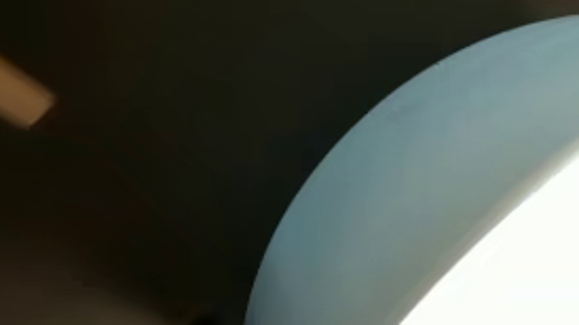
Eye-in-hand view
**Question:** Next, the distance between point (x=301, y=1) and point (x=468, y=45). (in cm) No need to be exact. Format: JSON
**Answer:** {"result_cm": 3}

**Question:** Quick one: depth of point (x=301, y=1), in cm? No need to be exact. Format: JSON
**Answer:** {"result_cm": 9}

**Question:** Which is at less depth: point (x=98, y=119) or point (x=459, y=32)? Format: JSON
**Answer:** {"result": "point (x=98, y=119)"}

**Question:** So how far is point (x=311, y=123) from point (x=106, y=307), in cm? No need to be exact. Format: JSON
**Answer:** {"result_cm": 4}

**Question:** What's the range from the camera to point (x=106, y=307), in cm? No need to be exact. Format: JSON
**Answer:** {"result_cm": 9}

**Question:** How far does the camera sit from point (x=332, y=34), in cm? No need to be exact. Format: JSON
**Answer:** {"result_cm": 9}

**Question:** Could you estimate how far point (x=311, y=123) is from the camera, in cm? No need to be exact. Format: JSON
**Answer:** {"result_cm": 9}

